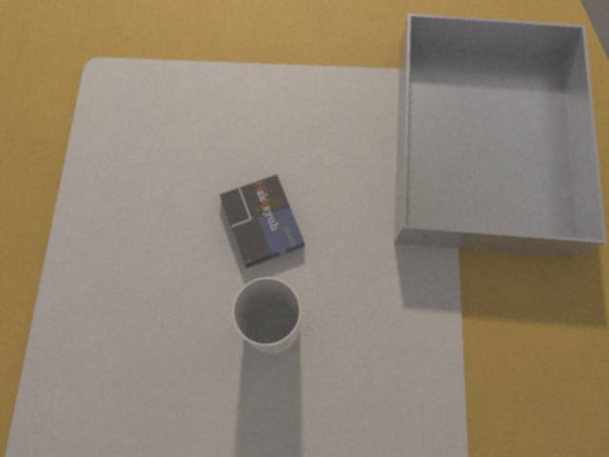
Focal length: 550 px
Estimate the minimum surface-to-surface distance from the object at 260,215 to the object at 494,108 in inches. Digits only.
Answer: 3.3
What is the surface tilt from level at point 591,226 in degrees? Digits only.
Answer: 90
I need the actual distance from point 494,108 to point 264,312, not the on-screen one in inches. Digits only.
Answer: 12.1
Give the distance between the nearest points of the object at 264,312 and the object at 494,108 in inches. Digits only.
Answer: 4.3
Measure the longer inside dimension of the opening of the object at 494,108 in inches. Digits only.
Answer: 8.5
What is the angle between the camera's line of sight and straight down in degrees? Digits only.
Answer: 18
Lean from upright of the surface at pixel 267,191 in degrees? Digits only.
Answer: 90
